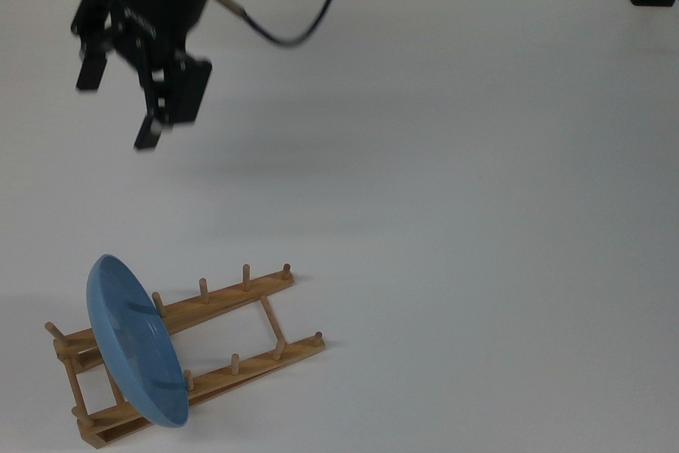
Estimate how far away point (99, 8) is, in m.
0.575
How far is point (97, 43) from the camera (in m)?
0.564
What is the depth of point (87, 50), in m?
0.582
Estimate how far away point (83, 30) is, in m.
0.583
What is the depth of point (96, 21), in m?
0.596
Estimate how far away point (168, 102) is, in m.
0.531
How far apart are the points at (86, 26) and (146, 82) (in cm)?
9.8
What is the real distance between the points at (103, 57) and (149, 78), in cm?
8.9
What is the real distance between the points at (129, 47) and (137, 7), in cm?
5.3
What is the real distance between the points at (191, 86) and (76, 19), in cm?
13.9
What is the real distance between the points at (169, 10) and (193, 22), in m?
0.029
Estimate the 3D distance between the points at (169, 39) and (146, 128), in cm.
8.0
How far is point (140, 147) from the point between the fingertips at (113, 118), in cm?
5.0
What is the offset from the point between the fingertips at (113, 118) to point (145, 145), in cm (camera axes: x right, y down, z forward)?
3.5, 2.9, -3.0
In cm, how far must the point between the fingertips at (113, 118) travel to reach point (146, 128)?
5.5
